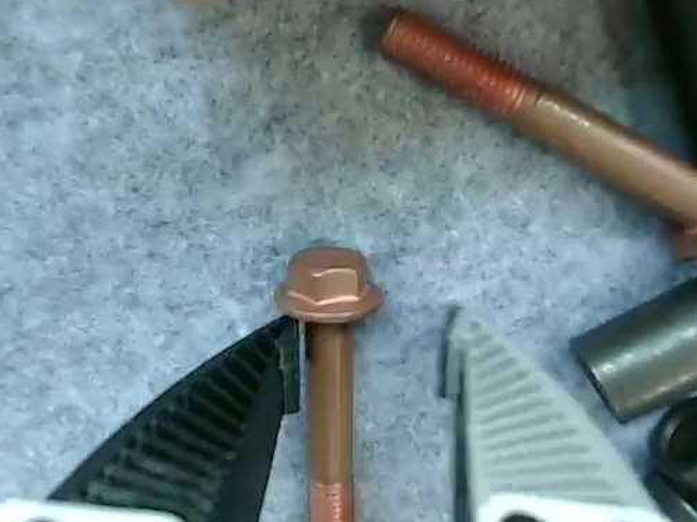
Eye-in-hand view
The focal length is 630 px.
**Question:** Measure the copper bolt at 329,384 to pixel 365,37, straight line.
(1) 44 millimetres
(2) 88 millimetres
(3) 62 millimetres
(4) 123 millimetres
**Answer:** (3)

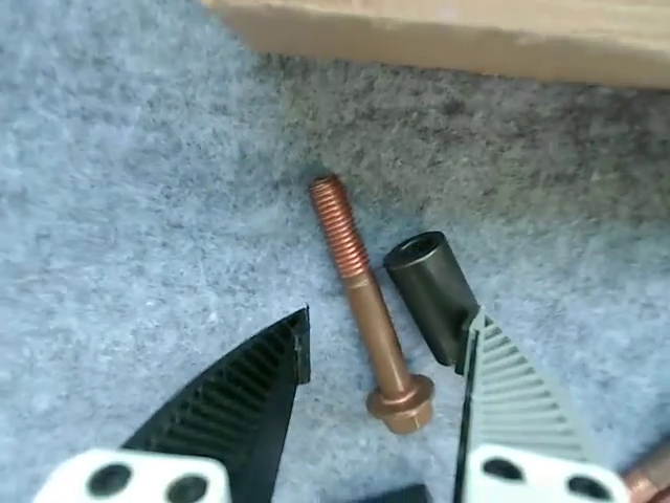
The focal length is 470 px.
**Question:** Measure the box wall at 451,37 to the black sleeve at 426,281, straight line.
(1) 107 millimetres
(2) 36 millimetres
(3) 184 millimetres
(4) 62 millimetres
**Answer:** (4)

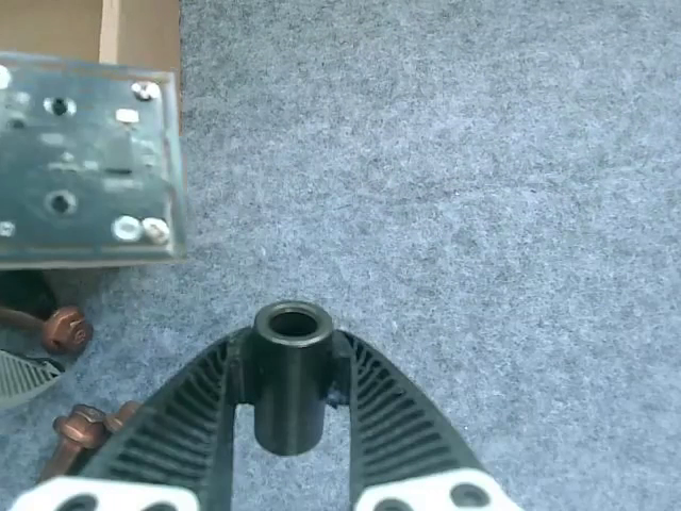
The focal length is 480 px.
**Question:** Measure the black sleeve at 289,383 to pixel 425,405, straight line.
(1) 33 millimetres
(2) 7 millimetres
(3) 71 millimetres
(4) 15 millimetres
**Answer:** (1)

